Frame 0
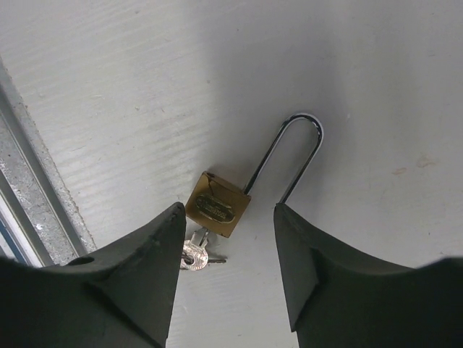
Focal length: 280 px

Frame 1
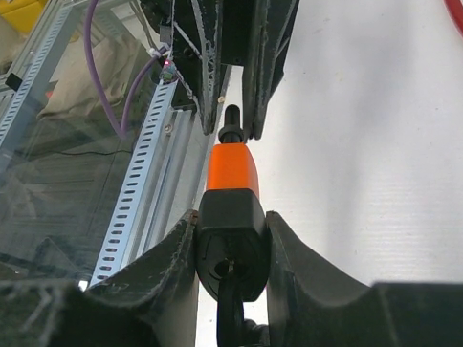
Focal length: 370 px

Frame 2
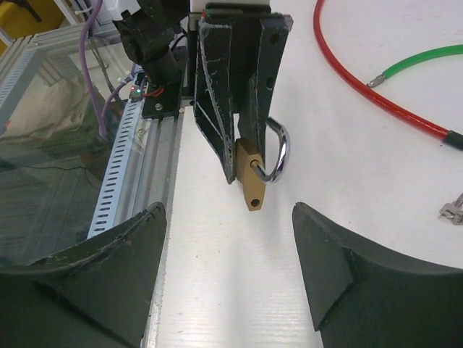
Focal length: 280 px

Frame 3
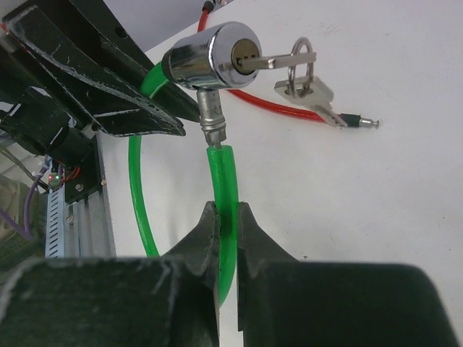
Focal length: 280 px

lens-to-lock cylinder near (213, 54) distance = 10.4cm
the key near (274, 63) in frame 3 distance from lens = 10.4cm
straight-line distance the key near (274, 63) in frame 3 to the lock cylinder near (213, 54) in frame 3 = 2.3cm
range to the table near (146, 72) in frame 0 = 14.6cm
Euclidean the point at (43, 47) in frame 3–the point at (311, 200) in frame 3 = 29.8cm
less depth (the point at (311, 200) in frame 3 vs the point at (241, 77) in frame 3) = The point at (241, 77) in frame 3
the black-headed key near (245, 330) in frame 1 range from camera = 10.7cm
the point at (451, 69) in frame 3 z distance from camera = 37.6cm
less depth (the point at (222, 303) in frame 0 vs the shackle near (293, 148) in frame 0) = The shackle near (293, 148) in frame 0
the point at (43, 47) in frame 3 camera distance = 17.7cm
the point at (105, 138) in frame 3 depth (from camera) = 54.9cm
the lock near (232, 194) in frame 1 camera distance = 11.9cm
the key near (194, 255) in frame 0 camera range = 16.4cm
